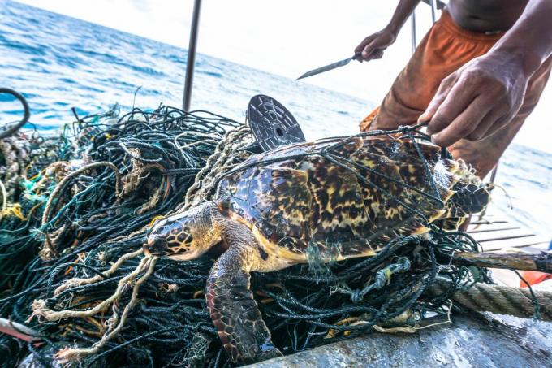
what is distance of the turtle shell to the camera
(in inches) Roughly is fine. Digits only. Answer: 22
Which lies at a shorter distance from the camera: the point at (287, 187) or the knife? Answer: point at (287, 187)
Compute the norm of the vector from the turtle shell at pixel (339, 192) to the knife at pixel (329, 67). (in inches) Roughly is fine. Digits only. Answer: 18
